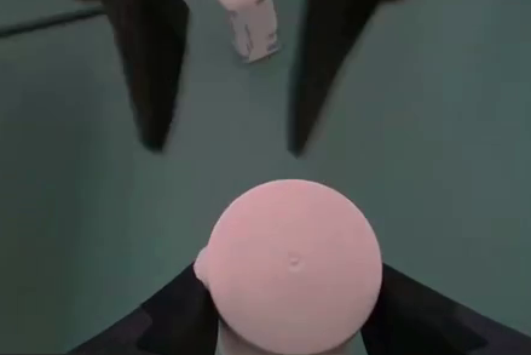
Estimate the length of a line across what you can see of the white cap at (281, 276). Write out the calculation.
True size ≈ 3.9 cm
Edge pixels: (209, 240), (364, 319)
Size in pixels = √((364 - 209)² + (319 - 240)²) = 174 px
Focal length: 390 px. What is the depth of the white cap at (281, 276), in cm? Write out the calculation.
Depth = focal length × true size / size in pixels = 390 × 3.9 / 174 = 8.7 cm
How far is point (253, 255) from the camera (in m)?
0.089
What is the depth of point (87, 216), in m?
0.317
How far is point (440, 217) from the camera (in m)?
0.258
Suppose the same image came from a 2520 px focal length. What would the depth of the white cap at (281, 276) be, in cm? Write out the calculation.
Depth = focal length × true size / size in pixels = 2520 × 3.9 / 174 = 56.5 cm
